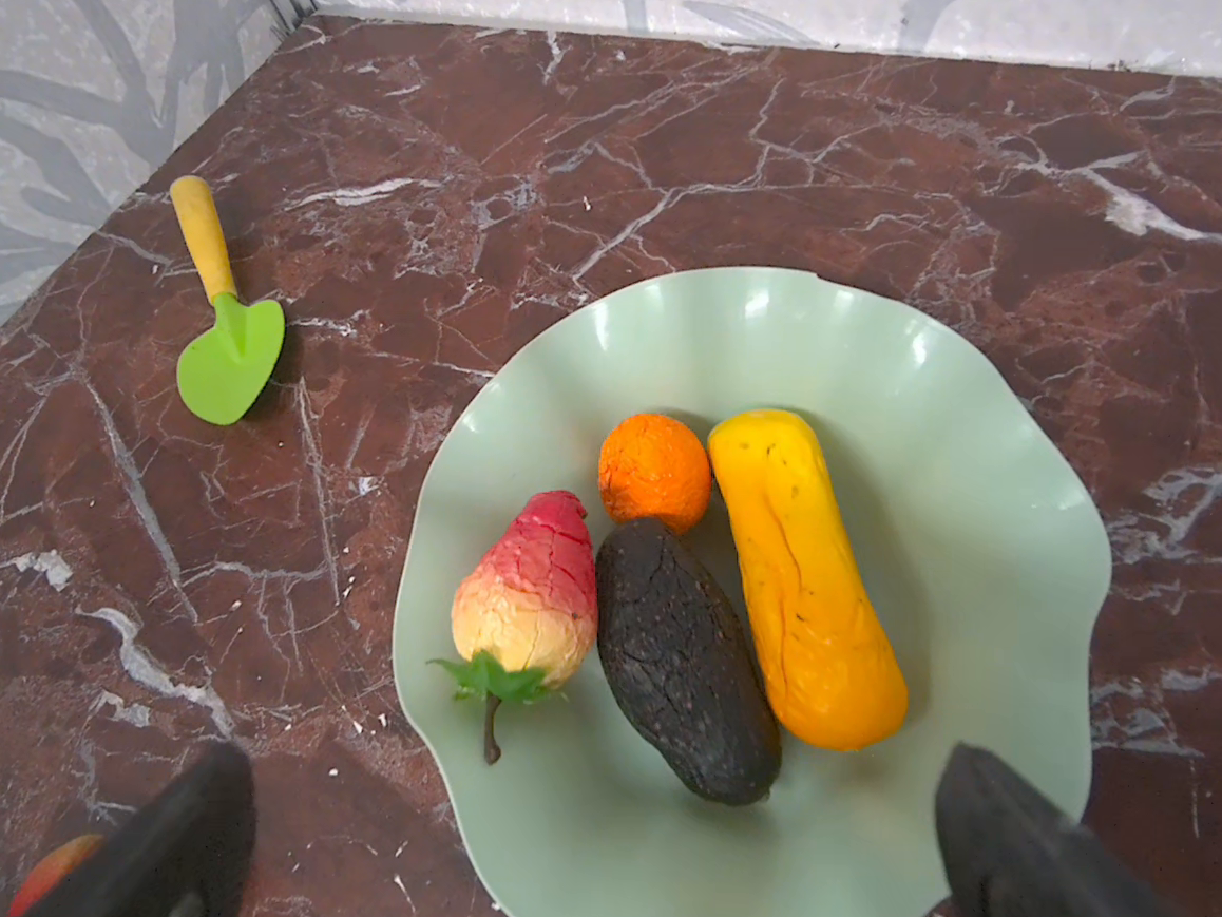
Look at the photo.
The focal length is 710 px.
Assuming they are the same real size, which would fill less of this camera's frame, the dark avocado or the green shovel?
(A) the green shovel (B) the dark avocado
=> (A) the green shovel
Is it wrong to say the dark avocado isn't to the right of the green shovel?
(A) yes (B) no
=> (A) yes
Sweeping your eyes across this photo in one direction, from which side, left or right, should you start so that the green shovel is seen before the dark avocado?
(A) left (B) right
=> (A) left
If a second camera were placed far out along the first camera's view direction, facing back at it, which object would it see as closer, the dark avocado or the green shovel?
(A) the green shovel (B) the dark avocado
=> (A) the green shovel
